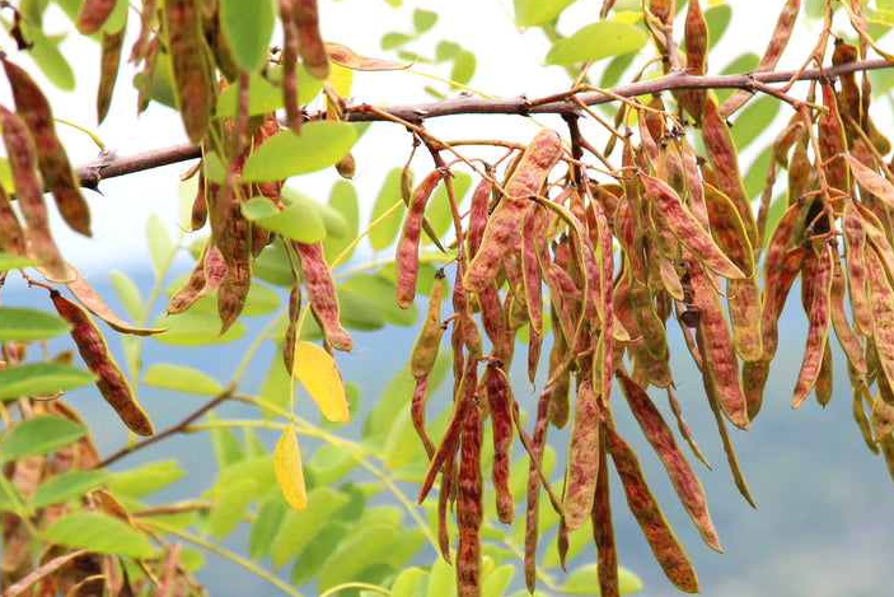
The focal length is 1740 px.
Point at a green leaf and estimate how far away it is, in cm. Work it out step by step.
Position in the image: (300, 152)
Opposite edges: (243, 172), (363, 129)
Span in the image = √((363 − 243)² + (172 − 129)²) = 127 px
Real span ≈ 3.9 cm
Depth = focal length × real span / span in the image = 1740 × 3.9 / 127 = 53.4 cm
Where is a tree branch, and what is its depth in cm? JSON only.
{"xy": [416, 111], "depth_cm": 61.4}
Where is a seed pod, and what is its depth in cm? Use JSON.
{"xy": [469, 523], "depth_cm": 57.0}
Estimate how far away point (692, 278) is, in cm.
55.1
